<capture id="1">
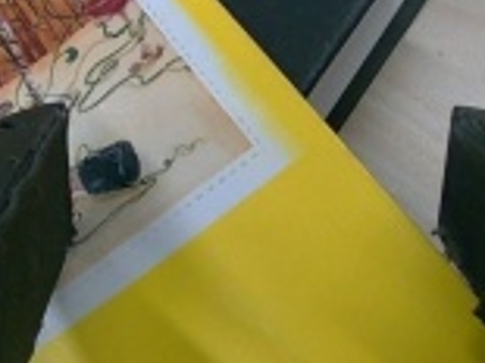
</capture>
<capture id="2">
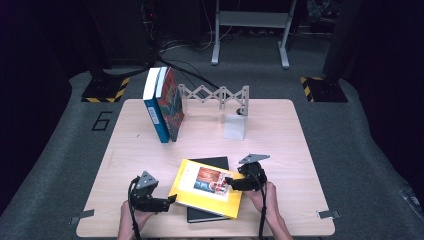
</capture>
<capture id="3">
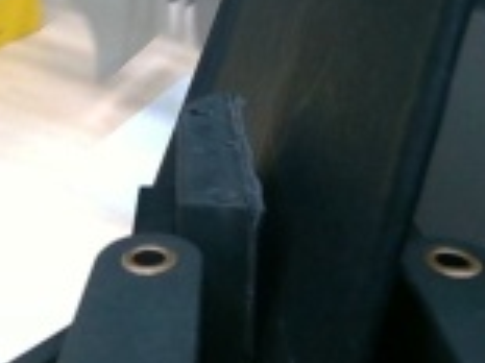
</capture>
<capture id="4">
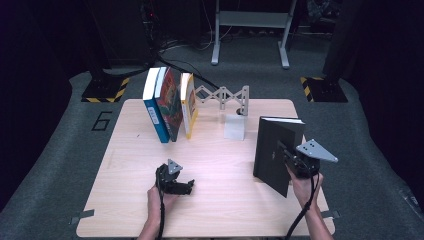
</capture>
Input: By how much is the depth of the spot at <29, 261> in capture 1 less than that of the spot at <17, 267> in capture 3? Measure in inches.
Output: 10.0 in
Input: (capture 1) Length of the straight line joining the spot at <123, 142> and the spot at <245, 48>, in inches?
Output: 0.9 in
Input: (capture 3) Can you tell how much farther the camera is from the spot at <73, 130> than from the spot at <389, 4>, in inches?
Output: 13.3 in
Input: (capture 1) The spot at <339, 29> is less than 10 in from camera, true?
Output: yes
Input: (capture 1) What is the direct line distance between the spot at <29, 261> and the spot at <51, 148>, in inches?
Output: 0.6 in
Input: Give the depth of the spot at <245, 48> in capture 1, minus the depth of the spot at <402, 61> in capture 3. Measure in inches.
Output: 1.4 in
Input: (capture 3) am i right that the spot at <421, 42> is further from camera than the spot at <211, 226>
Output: no
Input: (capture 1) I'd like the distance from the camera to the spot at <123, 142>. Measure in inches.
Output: 3.7 in
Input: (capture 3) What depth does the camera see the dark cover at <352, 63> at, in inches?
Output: 3.2 in
